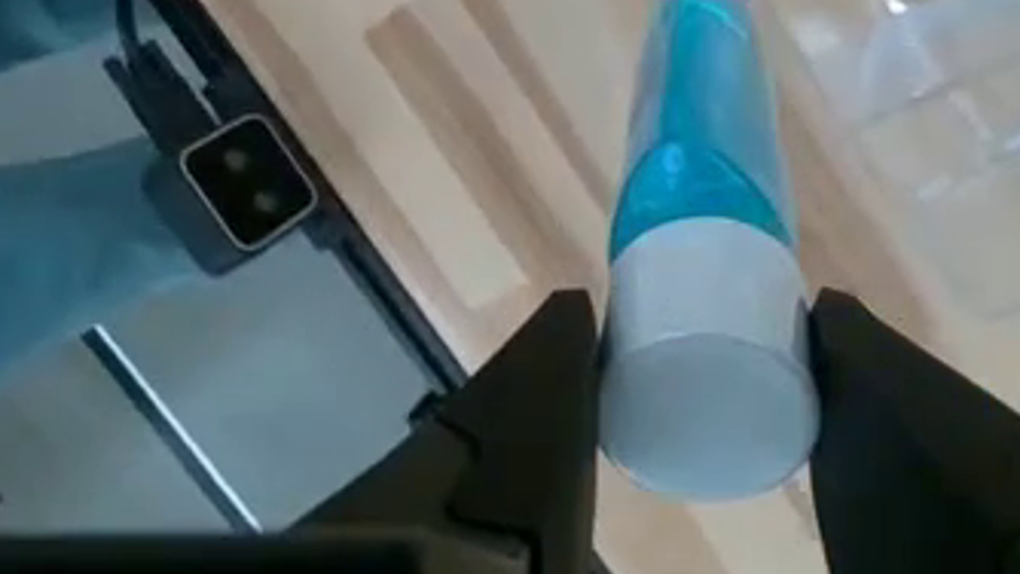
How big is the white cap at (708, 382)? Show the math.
Actual span ≈ 2.8 cm
Endpoints: (708, 218), (708, 499)
Span in the image = 499 − 218 = 281 px
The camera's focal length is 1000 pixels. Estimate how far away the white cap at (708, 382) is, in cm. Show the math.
Distance from the camera = focal length × actual span ÷ span in the image = 1000 × 2.8 ÷ 281 = 10.0 cm
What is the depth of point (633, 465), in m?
0.094
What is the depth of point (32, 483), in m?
2.116
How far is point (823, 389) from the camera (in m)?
0.091
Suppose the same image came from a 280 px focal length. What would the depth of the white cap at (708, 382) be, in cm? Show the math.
Distance from the camera = focal length × actual span ÷ span in the image = 280 × 2.8 ÷ 281 = 2.8 cm
